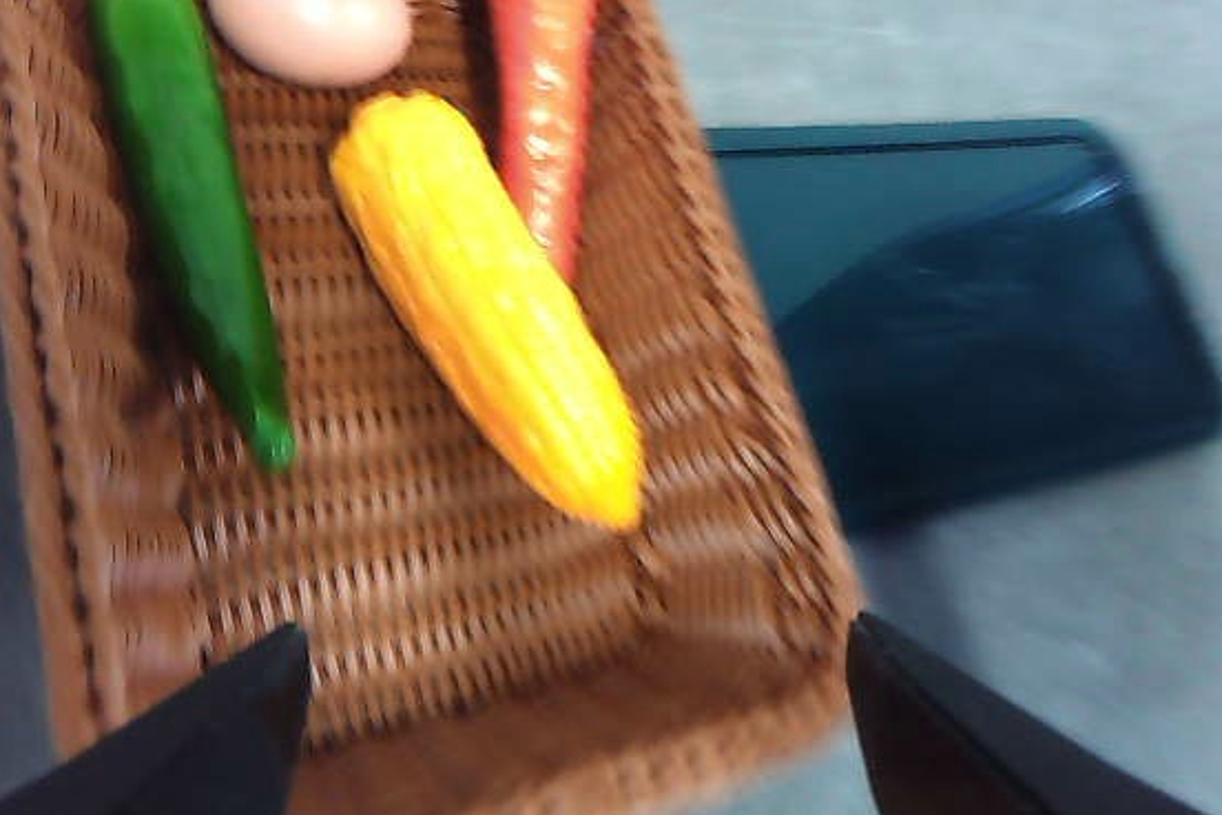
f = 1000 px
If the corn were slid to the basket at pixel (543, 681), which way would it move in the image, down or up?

down

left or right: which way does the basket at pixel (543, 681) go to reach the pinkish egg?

left

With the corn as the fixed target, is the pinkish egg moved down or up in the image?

down

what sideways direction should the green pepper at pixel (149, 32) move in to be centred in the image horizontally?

right

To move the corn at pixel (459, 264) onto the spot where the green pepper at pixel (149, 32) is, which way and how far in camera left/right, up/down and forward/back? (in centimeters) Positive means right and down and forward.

[-8.5, -6.4, 0.1]

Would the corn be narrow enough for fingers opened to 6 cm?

Yes

